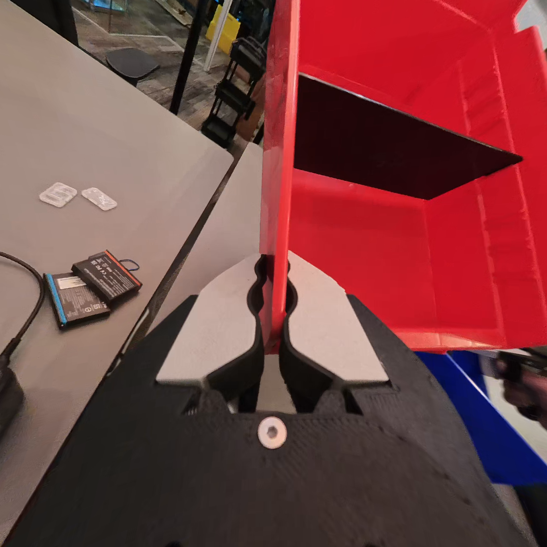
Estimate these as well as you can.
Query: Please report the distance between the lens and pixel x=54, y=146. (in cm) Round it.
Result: 32
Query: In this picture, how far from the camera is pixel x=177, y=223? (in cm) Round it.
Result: 36
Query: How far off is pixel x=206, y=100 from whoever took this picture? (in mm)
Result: 2573
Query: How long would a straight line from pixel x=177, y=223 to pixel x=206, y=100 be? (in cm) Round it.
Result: 295
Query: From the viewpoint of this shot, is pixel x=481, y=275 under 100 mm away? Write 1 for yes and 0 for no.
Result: 0
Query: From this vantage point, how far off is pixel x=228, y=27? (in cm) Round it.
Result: 409
